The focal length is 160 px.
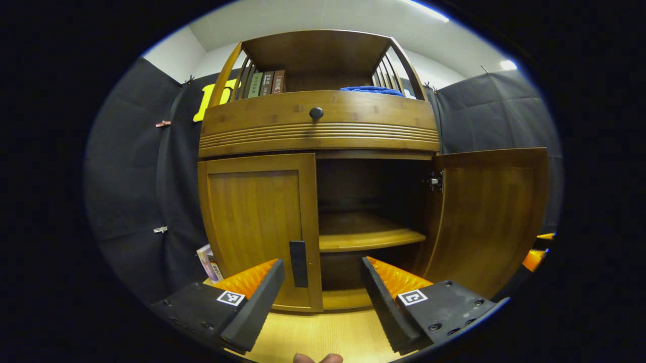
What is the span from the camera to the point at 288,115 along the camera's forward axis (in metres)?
0.30

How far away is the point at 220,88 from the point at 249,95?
0.19m

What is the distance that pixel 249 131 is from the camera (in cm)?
29.9

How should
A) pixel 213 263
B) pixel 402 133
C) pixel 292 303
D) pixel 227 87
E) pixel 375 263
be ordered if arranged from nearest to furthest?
1. pixel 375 263
2. pixel 402 133
3. pixel 292 303
4. pixel 213 263
5. pixel 227 87

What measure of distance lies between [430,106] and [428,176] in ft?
0.67

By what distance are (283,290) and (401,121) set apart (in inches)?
21.62

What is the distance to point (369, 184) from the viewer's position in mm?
689

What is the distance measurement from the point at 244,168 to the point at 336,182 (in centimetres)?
44.5

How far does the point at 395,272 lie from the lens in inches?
4.03

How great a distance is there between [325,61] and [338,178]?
0.64 m

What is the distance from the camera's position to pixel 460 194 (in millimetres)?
222

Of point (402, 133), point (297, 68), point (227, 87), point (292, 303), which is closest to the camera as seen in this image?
point (402, 133)

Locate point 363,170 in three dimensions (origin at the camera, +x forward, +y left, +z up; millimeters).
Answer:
(687, -185, 68)

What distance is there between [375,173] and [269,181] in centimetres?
51.2

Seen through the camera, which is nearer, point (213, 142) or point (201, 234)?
point (213, 142)

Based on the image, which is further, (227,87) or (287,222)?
(227,87)

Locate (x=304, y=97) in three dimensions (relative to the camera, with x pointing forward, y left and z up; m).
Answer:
(0.297, 0.036, 0.210)

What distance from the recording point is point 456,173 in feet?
0.76

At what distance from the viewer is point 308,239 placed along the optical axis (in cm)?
31.7

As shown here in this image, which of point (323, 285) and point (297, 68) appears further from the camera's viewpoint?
point (297, 68)

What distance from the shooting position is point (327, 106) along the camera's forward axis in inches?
11.70

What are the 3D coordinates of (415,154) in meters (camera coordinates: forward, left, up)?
(0.306, -0.206, 0.073)

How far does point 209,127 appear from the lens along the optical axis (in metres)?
0.30
